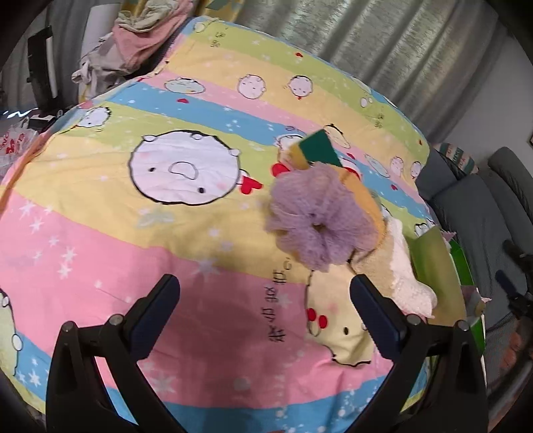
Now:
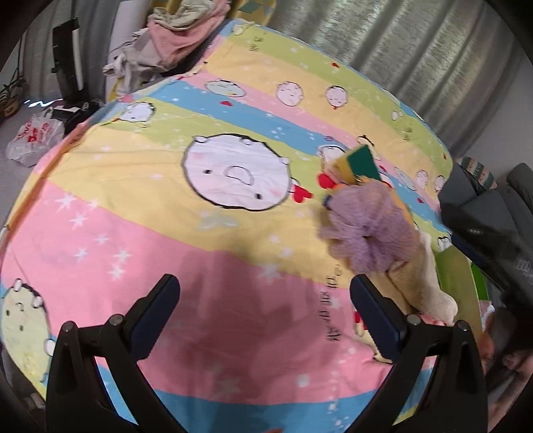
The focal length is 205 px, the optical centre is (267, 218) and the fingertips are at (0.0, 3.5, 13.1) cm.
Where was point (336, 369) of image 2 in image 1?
[282, 373]
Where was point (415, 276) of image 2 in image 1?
[382, 266]
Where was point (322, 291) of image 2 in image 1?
[267, 287]
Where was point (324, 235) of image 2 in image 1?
[269, 226]
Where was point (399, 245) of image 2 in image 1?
[354, 233]
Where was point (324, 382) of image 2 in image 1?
[268, 387]
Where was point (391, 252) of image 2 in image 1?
[347, 241]
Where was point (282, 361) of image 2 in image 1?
[218, 363]
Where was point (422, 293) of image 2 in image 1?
[393, 285]
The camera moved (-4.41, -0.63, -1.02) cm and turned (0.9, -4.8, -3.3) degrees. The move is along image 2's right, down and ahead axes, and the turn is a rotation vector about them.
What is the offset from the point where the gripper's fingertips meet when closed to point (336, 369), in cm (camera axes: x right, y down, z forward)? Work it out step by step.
Same point in image 1: (282, 373)
Lens distortion: too large to triangulate
Estimated depth ≈ 13.3 cm
Right of the camera ≈ 6.0 cm
Down from the camera ≈ 13.0 cm
From the fingertips = (right, down, depth) - fingertips = (6.0, 13.0, 13.3) - (0.0, 3.5, 13.1) = (6.0, 9.5, 0.2) cm
Would the fingertips close on that exact spot? no
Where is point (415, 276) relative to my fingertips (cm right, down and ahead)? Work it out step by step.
Same point in image 1: (382, 266)
Lens distortion: too large to triangulate
Estimated depth ≈ 21.3 cm
Right of the camera ≈ 19.8 cm
Down from the camera ≈ 7.7 cm
From the fingertips = (right, down, depth) - fingertips = (19.8, 7.7, 21.3) - (0.0, 3.5, 13.1) = (19.8, 4.2, 8.2) cm
Would the fingertips close on that exact spot? no
